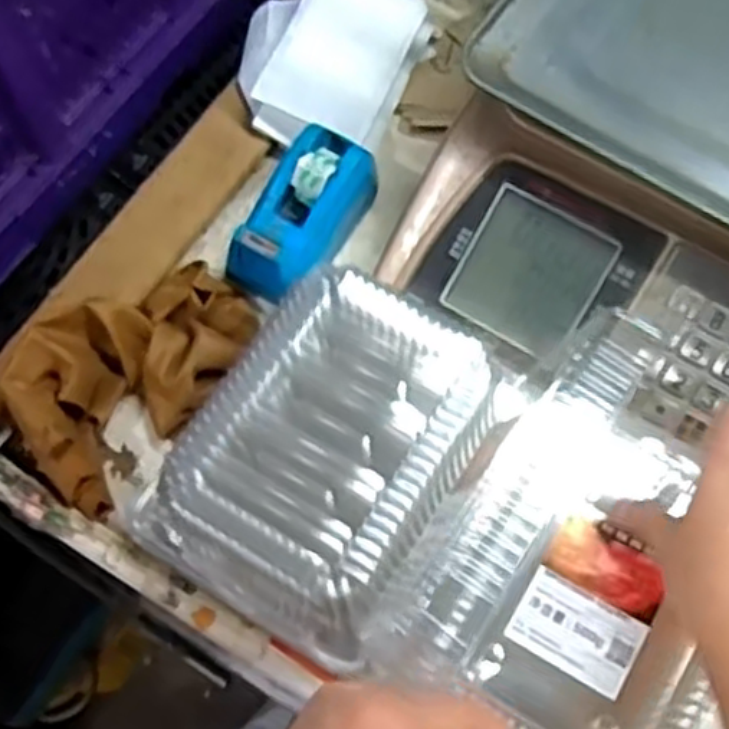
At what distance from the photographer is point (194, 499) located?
1.536ft

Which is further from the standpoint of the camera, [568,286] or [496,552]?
[568,286]

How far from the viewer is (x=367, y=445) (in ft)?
1.604

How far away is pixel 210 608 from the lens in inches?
21.08

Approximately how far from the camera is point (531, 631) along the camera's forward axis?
1.543 feet

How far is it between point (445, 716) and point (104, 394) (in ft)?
1.000

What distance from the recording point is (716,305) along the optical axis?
536 mm

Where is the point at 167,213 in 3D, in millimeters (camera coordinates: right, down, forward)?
(-131, -100, 640)

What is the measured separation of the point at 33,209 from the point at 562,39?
35.9 cm

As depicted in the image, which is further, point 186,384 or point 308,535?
point 186,384

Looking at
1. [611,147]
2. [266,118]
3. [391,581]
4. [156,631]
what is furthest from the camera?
[156,631]

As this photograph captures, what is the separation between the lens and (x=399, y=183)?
65.9 centimetres

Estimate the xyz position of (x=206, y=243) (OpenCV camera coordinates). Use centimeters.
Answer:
(-10.6, -8.1, 64.4)

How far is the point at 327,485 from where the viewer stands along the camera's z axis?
480mm

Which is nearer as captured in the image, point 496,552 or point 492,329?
point 496,552

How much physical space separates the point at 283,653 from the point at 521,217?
0.945 ft

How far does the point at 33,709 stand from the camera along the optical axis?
0.998 m

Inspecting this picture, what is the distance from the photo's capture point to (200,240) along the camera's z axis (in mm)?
643

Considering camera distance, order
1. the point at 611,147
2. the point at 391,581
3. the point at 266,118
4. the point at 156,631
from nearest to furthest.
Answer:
1. the point at 391,581
2. the point at 611,147
3. the point at 266,118
4. the point at 156,631

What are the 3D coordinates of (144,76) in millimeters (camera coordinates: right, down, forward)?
(-156, -204, 684)

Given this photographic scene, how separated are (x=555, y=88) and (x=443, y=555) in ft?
0.903

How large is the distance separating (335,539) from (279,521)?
29 millimetres

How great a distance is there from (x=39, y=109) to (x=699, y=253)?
415 millimetres
